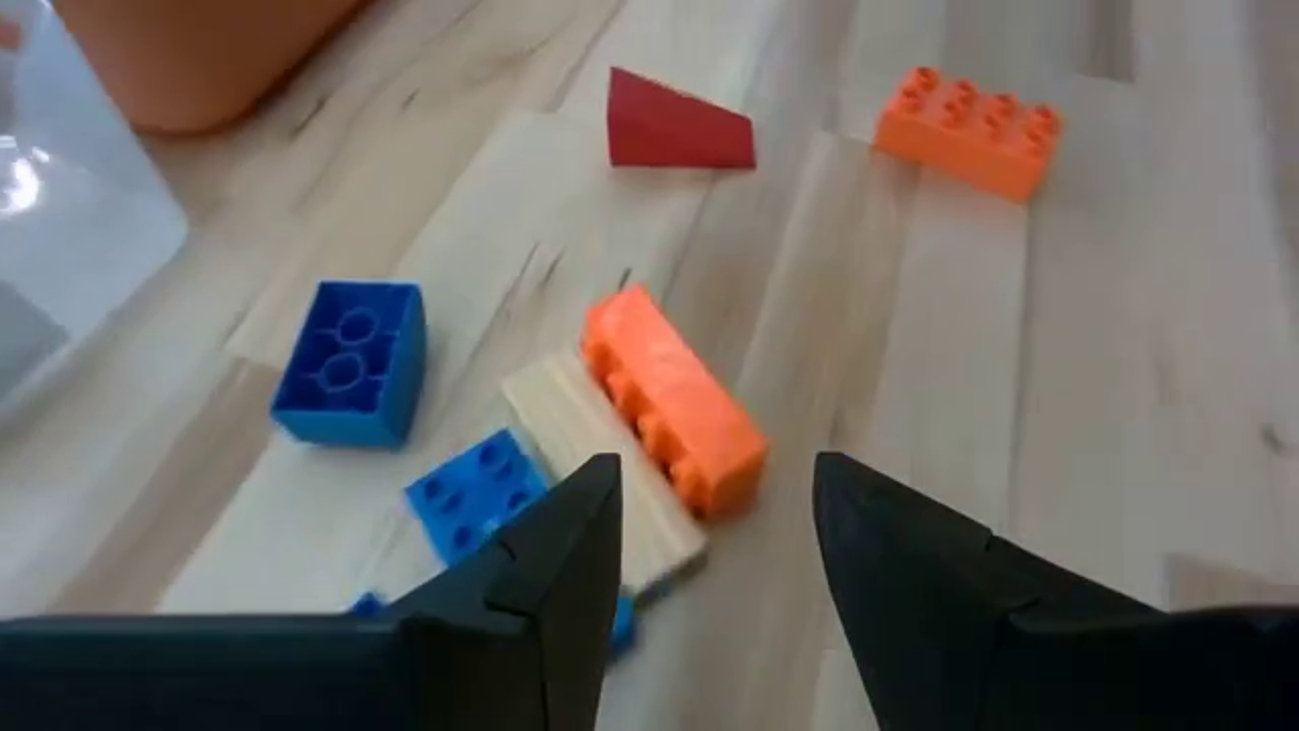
depth from camera for the blue block @ column 346, row 403
I need it in centimeters.

19

The orange studded block @ column 701, row 437, length end to end (centimeters)?

7

Tell me the distance from the camera to the red block @ column 674, row 130. I need it in centimeters.

26

Does the orange studded block @ column 701, row 437 have a width larger than 5 cm? Answer yes or no.

no

Depth of the orange studded block @ column 701, row 437 from the viewer (centimeters)?

17

